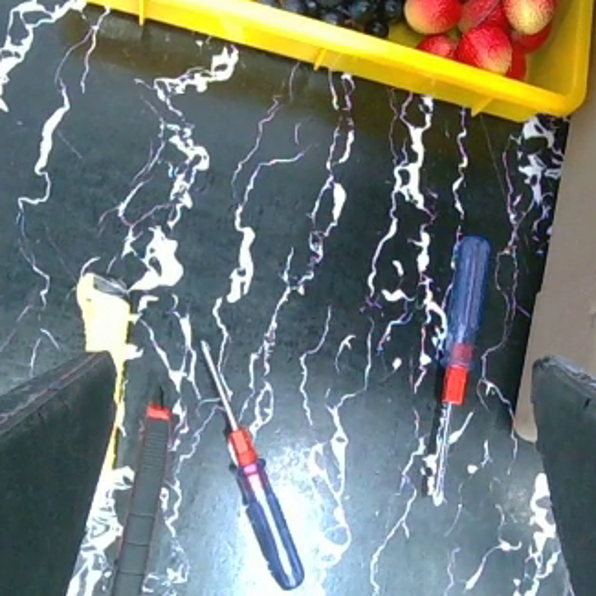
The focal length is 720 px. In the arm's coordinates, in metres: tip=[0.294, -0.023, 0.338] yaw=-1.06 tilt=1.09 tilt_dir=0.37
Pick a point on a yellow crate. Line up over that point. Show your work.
Yellow crate: at (327, 35)
Going straight down, the gripper lands at: (194, 409)
Offset right in the picture ≈ 0.069 m
Offset up in the picture ≈ 0.238 m
Picture right, in the arm's axes = (cos(yaw), sin(yaw)) = (cos(-1.06), sin(-1.06)) = (0.489, -0.872)
Picture up, in the arm's axes = (-sin(yaw), cos(yaw)) = (0.872, 0.489)
Move = offset right × picture right + offset up × picture up = 0.069 × (0.489, -0.872) + 0.238 × (0.872, 0.489) = (0.241, 0.056) m
New position = tip + move = (0.294, -0.023) + (0.241, 0.056) = (0.535, 0.033) m
Length of the move = √(0.241² + 0.056²) = 0.247 m
Lined up already (within 0.02 m)? 0.247 ≥ 0.02, so no
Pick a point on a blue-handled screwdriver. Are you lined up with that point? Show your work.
Blue-handled screwdriver: at (263, 499)
Going straight down, the gripper lands at: (194, 409)
Offset right in the picture ≈ 0.044 m
Offset up in the picture ≈ -0.055 m
Picture right, in the arm's axes = (cos(yaw), sin(yaw)) = (cos(-1.06), sin(-1.06)) = (0.489, -0.872)
Picture up, in the arm's axes = (-sin(yaw), cos(yaw)) = (0.872, 0.489)
Move = offset right × picture right + offset up × picture up = 0.044 × (0.489, -0.872) + (-0.055) × (0.872, 0.489) = (-0.026, -0.065) m
New position = tip + move = (0.294, -0.023) + (-0.026, -0.065) = (0.268, -0.088) m
Length of the move = √((-0.026)² + (-0.065)²) = 0.070 m
Lined up (within 0.02 m)? 0.070 ≥ 0.02, so no
